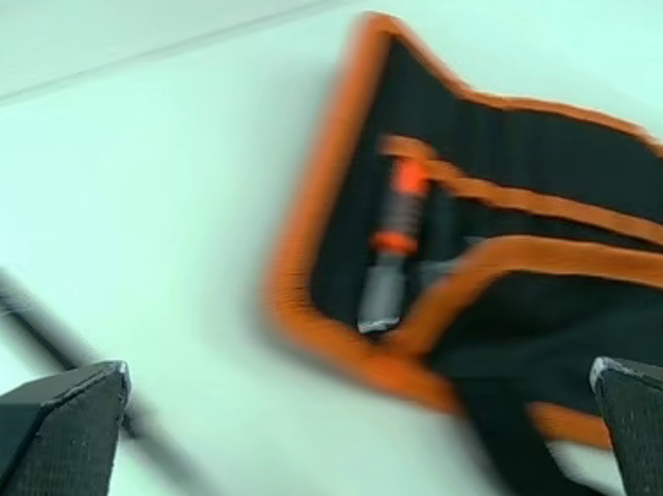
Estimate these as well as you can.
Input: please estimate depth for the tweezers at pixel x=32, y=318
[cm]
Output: 18.7 cm from the camera.
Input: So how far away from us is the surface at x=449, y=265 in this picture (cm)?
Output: Its depth is about 21.8 cm.
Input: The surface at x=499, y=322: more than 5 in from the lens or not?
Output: yes
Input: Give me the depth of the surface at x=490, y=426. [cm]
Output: About 18.5 cm from the camera.
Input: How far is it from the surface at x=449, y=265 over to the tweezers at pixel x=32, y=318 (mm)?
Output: Looks like 124 mm.
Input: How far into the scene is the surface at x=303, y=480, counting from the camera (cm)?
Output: 16.8 cm.
